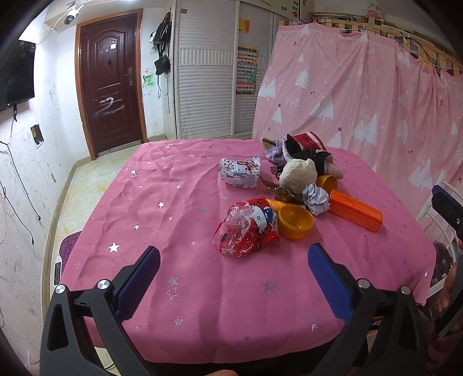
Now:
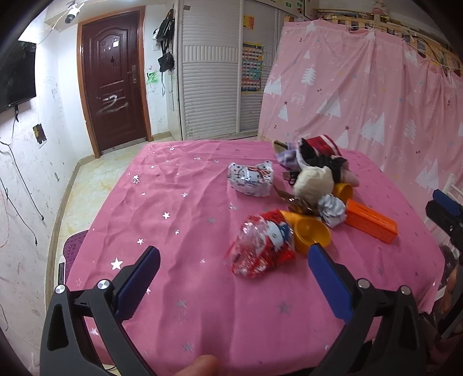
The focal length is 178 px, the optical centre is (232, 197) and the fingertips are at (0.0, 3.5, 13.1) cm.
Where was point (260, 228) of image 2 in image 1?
[246, 212]
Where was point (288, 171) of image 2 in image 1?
[276, 166]
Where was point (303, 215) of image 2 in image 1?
[288, 203]
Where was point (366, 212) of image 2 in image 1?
[350, 202]
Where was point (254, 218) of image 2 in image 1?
[240, 203]
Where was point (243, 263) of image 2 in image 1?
[230, 243]
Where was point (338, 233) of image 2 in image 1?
[322, 221]
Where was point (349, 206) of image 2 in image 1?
[332, 196]
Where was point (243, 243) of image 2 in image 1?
[230, 225]
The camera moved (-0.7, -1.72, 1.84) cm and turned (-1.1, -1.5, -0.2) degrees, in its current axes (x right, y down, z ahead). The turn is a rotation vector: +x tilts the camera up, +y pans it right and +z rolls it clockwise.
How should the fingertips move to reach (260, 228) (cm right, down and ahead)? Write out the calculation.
In image 1: (246, 212)
Lens distortion: too large to triangulate
Depth ≈ 15.8 cm
Right of the camera = (x - centre x) × depth / focal length = (260 - 232) × 15.8 / 178 = 2.5 cm
Down from the camera = (y - centre y) × depth / focal length = (228 - 197) × 15.8 / 178 = 2.8 cm
From the fingertips = (right, down, depth) - fingertips = (2.5, 2.8, 15.8) - (0.0, 3.5, 13.1) = (2.5, -0.7, 2.7) cm
Is that point where the fingertips would close? no
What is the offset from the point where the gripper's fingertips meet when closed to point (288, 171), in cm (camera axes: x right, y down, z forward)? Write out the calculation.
In image 1: (276, 166)
Lens distortion: small
With the camera's turn undone = (276, 166) rotated by (1.1, 1.5, 0.2) degrees = (281, 162)
Parallax in y = 162 - 171 = -9 px, too small to triangulate
Depth ≈ 27.0 cm
Right of the camera ≈ 8.9 cm
Down from the camera ≈ -4.0 cm
From the fingertips = (right, down, depth) - fingertips = (8.9, -4.0, 27.0) - (0.0, 3.5, 13.1) = (8.9, -7.5, 13.9) cm
Is that point where the fingertips would close? no
